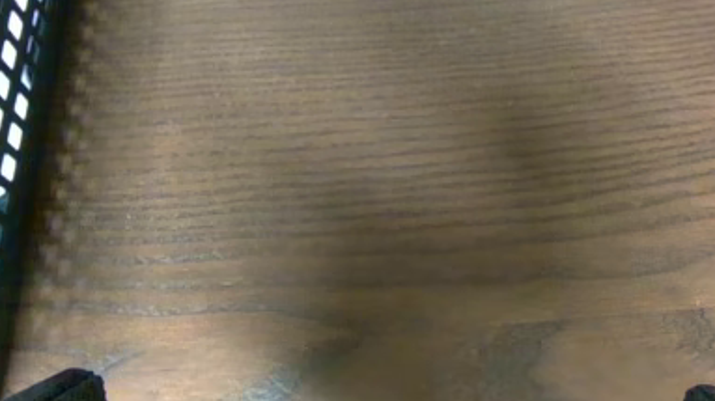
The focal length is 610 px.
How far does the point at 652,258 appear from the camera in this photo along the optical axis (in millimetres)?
236

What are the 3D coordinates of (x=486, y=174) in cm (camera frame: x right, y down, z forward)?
(5.3, -1.1, 24.8)

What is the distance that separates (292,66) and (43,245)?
0.401ft

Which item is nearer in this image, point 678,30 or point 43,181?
point 43,181

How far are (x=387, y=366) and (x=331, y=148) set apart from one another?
0.296ft

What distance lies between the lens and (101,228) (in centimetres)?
24.0

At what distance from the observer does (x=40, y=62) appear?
0.249 metres

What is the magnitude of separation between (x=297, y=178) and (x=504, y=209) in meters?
0.085

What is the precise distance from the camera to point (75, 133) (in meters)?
0.254

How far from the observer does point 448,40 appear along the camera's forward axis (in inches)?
10.61

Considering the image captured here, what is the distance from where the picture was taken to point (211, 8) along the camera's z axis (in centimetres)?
27.4

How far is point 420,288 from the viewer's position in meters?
0.232

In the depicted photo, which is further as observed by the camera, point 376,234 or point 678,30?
point 678,30

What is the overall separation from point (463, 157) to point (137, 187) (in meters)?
0.133

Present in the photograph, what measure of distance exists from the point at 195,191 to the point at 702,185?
0.210m

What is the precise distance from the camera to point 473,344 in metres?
0.225

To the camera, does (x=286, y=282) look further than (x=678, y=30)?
No

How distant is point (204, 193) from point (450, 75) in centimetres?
11.6

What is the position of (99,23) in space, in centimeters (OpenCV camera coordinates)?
(-11.3, -7.8, 27.2)

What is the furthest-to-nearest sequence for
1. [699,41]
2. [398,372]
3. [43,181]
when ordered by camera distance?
[699,41] > [43,181] > [398,372]

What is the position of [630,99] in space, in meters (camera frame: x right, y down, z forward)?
(0.120, -0.044, 0.260)

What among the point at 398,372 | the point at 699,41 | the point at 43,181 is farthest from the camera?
the point at 699,41

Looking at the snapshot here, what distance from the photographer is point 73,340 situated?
0.740 feet
